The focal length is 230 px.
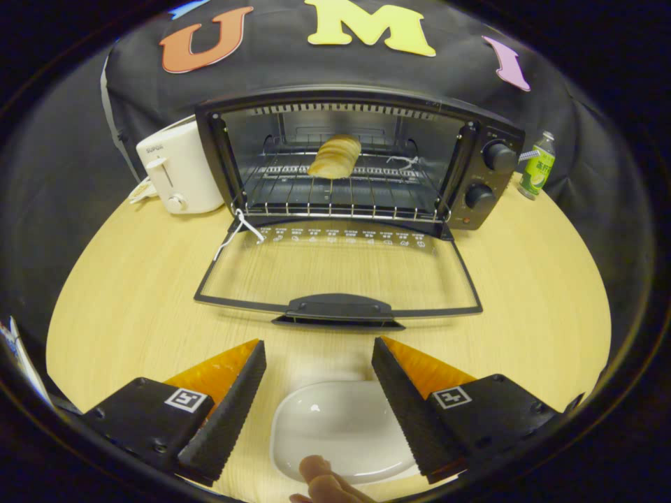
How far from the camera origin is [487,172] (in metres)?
0.193

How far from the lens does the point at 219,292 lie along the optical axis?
21.9cm

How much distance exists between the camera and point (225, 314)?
0.203m

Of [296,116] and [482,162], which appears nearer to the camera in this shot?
[482,162]

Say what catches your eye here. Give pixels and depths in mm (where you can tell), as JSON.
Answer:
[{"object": "white plate", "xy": [337, 429], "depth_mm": 131}, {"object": "handle", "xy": [339, 311], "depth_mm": 163}, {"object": "small green bottle", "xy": [538, 168]}, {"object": "toaster oven", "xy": [355, 161]}, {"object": "white toaster", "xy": [177, 171], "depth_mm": 226}, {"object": "round wooden bench", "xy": [523, 279]}]

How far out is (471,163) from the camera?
7.43 inches

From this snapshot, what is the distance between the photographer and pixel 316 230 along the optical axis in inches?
11.22

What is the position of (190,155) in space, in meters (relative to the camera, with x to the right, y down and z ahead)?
(-0.173, -0.138, 0.215)

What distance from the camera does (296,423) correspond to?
0.443ft

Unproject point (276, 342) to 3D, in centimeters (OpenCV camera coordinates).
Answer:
(-5.3, 9.5, 18.9)

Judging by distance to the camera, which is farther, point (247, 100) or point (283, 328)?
point (283, 328)

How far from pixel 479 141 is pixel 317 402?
1.011 ft

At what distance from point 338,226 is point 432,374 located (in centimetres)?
23.2

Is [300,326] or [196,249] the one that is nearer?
[300,326]

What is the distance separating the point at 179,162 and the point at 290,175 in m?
0.155

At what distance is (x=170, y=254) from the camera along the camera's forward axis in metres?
0.251

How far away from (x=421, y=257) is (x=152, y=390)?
0.283m

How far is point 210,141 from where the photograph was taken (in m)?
0.171
